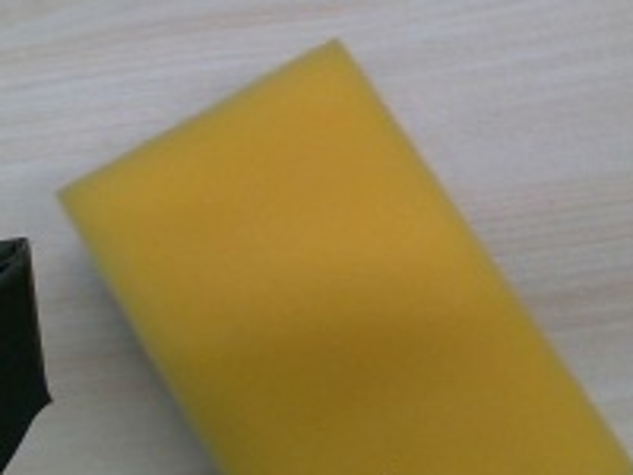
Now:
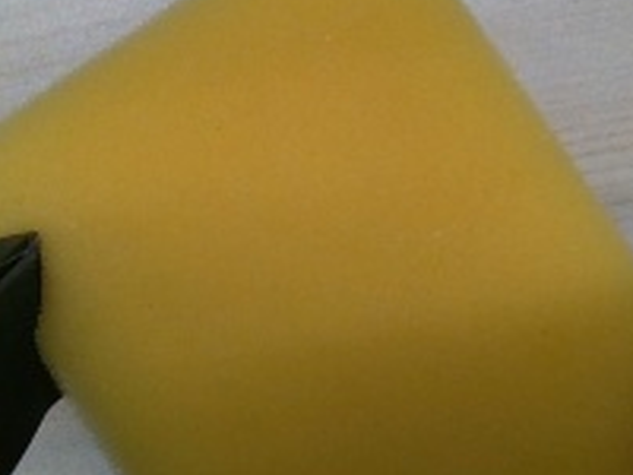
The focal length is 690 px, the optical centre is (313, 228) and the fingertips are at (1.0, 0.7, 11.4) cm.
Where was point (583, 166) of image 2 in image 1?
[470, 220]
